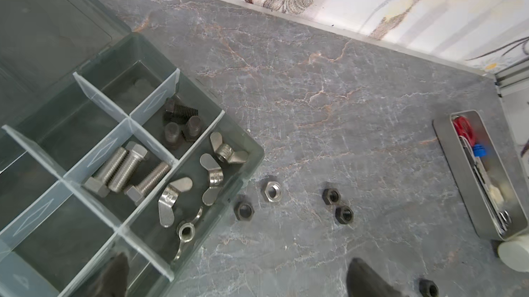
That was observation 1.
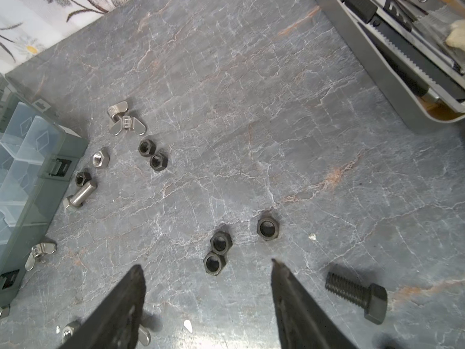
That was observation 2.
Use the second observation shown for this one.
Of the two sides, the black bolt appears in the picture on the right.
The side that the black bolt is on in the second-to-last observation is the left.
